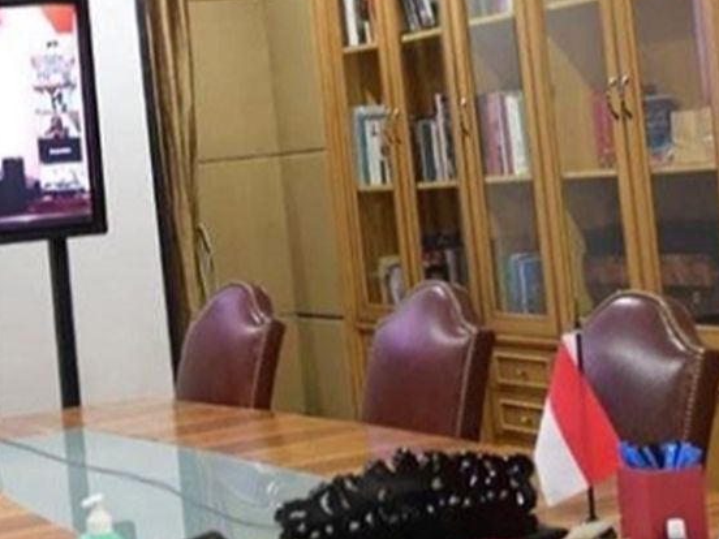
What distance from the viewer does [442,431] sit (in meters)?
3.43

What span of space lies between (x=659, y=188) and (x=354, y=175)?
5.35 ft

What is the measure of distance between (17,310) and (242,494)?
3223 mm

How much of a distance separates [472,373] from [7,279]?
2923mm

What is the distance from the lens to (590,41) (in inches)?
186

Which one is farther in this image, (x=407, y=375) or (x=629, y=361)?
(x=407, y=375)

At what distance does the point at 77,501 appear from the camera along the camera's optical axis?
117 inches

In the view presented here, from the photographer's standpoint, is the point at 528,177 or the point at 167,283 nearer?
the point at 528,177

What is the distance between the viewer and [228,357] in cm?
428

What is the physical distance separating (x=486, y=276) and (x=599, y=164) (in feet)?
2.14

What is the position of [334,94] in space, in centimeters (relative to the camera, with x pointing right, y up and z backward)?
(-9, 59, -593)

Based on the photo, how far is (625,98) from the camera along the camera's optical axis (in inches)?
179

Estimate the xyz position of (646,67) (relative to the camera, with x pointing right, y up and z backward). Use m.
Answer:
(0.75, 0.53, -4.50)

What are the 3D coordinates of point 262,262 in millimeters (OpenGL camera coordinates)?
(-353, 26, -6393)

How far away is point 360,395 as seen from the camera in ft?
19.9

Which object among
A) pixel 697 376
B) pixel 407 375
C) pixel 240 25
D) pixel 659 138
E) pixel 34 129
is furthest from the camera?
pixel 240 25

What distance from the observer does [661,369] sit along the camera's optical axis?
2.77m

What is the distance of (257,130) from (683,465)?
443 centimetres

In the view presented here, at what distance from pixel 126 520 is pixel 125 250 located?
343 centimetres

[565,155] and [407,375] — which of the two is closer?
[407,375]

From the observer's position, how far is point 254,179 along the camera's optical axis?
6.39 m

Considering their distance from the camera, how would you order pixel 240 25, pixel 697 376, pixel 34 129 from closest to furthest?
1. pixel 697 376
2. pixel 34 129
3. pixel 240 25

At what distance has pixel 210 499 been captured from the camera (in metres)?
2.87
